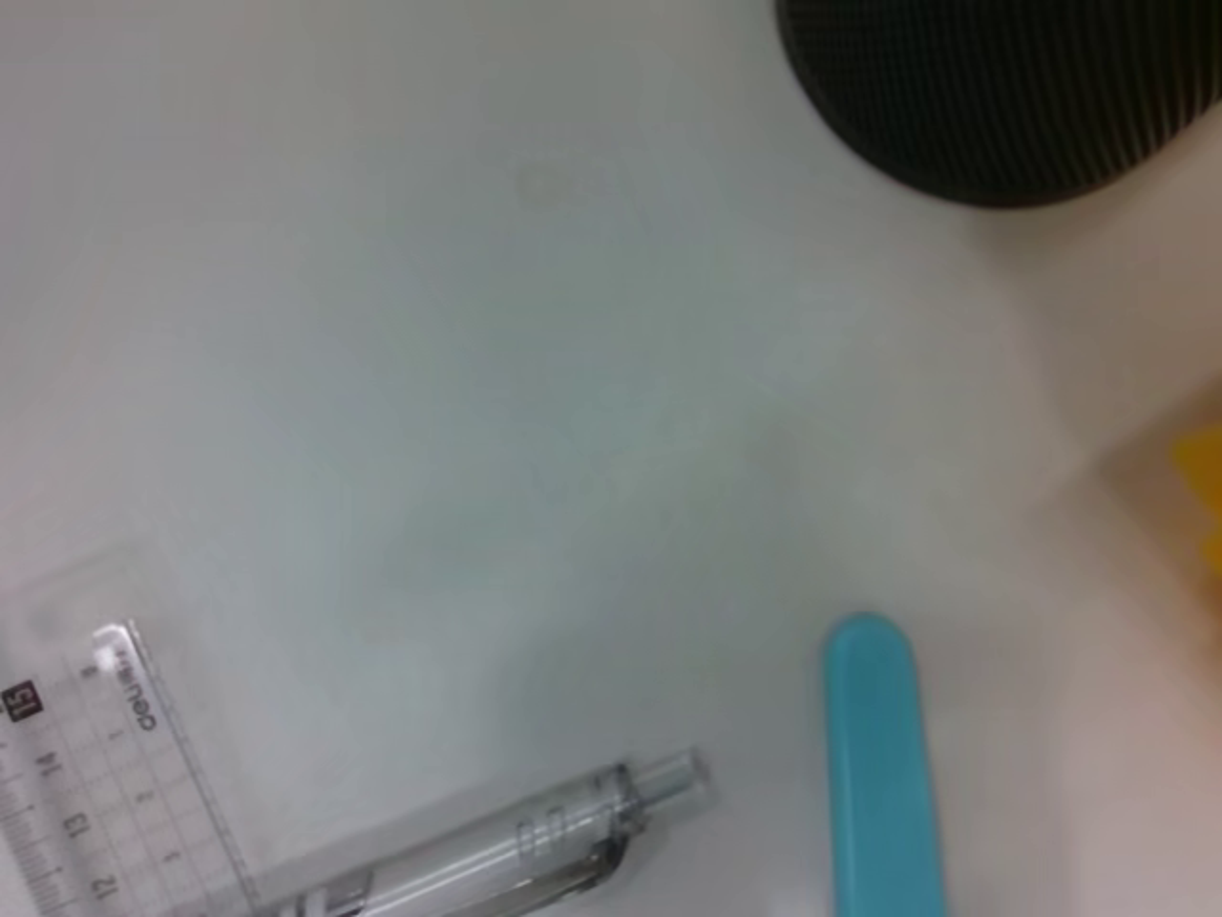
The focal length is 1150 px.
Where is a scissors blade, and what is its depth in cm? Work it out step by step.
Position in the image: (883, 784)
Endpoints: (827, 768), (928, 763)
Span in the image = sqrt((928 - 827)^2 + (768 - 763)^2) = 101 px
Actual span ≈ 1.6 cm
Distance = focal length * actual span / span in the image = 1150 * 1.6 / 101 = 18.2 cm
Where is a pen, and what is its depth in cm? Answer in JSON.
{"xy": [497, 851], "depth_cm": 18.5}
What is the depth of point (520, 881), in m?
0.184
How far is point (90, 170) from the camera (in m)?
0.200
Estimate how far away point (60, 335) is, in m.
0.196
